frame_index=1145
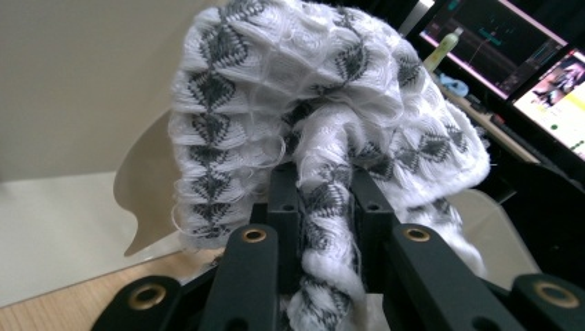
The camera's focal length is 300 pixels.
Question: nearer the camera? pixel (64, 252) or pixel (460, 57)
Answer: pixel (64, 252)

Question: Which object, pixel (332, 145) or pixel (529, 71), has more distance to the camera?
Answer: pixel (529, 71)

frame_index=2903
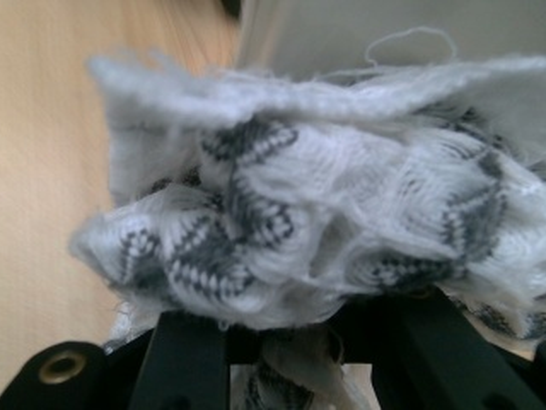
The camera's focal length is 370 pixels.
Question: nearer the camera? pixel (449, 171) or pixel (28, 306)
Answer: pixel (449, 171)

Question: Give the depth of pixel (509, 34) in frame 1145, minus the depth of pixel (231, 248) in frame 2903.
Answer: 151 cm

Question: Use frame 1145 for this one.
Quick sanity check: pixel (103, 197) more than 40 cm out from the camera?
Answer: no

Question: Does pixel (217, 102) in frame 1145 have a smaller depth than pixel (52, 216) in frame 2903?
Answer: yes

